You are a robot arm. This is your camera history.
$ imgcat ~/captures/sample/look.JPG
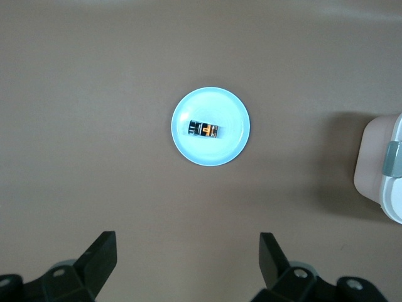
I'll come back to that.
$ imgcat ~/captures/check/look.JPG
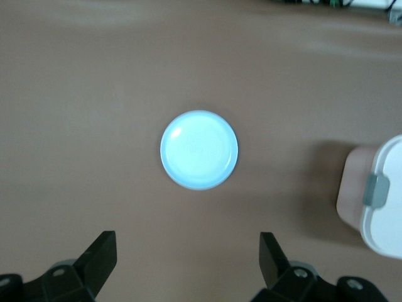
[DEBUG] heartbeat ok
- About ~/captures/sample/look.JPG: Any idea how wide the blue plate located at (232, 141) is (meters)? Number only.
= 0.186
